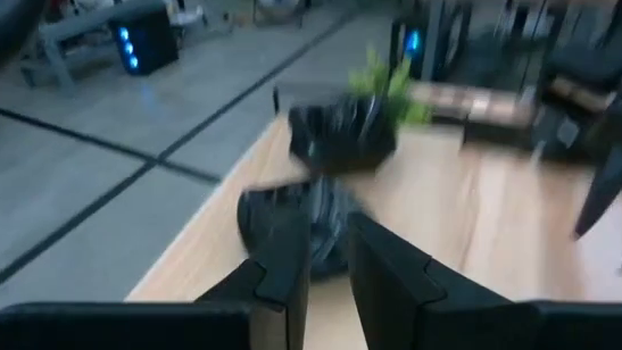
estimated depth of point (x=183, y=78): 3.20m.
point (x=546, y=138) camera distance: 0.57m.
Euclidean point (x=409, y=283)–point (x=546, y=138): 0.62m.
point (x=46, y=224) depth (from camera): 1.82m.
